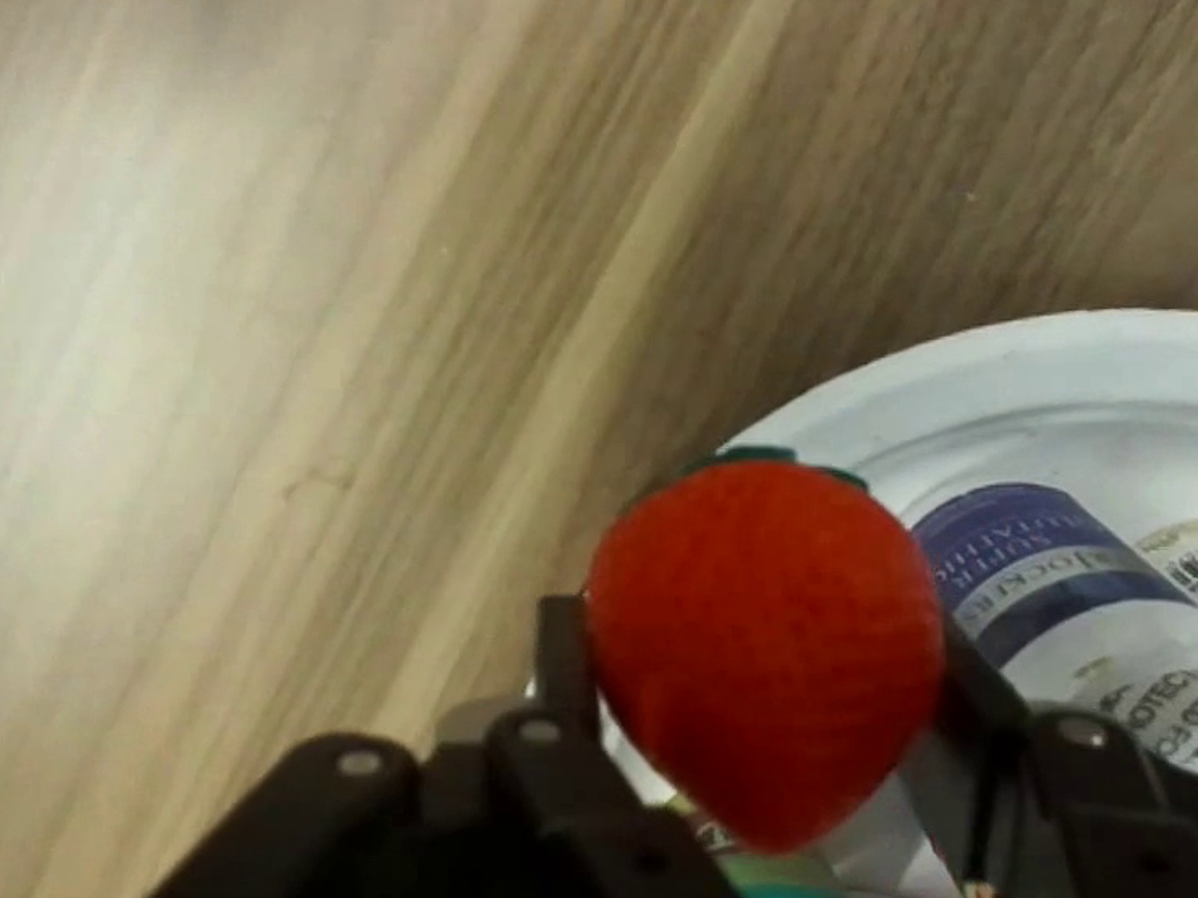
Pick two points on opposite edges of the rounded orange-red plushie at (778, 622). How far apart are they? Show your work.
True span ≈ 4.2 cm
Endpoints: (646, 755), (887, 513)
Span in pixels = √((887 − 646)² + (755 − 513)²) = 342 px
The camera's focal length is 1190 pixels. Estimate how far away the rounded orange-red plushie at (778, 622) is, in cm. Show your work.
Depth = focal length × true span ÷ span in pixels = 1190 × 4.2 ÷ 342 = 14.6 cm
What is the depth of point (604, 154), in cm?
21.0
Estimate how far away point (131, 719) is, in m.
0.250
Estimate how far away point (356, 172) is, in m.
0.210
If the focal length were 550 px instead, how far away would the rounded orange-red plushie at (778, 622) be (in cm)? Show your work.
Depth = focal length × true span ÷ span in pixels = 550 × 4.2 ÷ 342 = 6.8 cm
